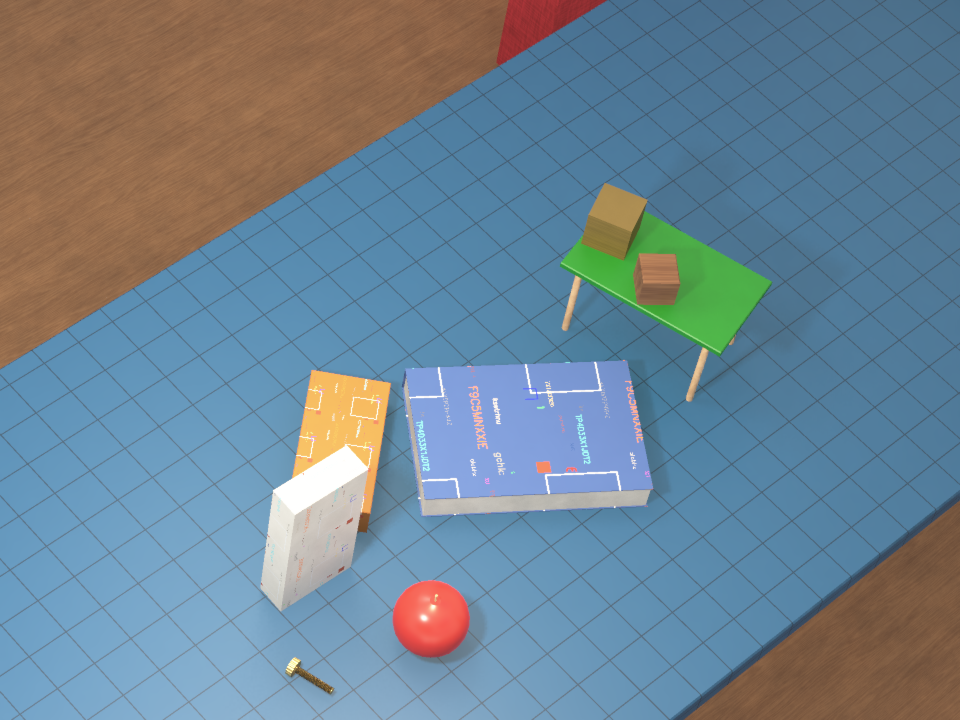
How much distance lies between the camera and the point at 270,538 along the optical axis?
276.6 cm

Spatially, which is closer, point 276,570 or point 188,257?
point 276,570

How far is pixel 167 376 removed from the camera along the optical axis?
298.7cm

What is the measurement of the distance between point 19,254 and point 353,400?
1.07m

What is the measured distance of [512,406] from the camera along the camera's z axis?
2981 millimetres

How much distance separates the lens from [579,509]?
9.700 feet

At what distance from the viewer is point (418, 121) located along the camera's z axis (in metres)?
3.24

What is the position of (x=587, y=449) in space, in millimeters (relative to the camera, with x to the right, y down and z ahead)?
(113, 94, 2961)

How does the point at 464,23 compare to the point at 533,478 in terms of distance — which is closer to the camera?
the point at 533,478

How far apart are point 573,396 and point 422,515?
0.21 m

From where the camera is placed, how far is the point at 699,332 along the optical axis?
2970 millimetres

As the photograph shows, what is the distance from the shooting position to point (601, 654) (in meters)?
2.86

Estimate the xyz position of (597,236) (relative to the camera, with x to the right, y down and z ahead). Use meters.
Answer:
(0.126, -0.132, 3.000)

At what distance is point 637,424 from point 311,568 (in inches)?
15.95

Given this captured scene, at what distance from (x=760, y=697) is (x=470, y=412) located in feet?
2.76

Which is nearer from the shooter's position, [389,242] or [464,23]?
[389,242]

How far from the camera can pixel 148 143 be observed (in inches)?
158.47
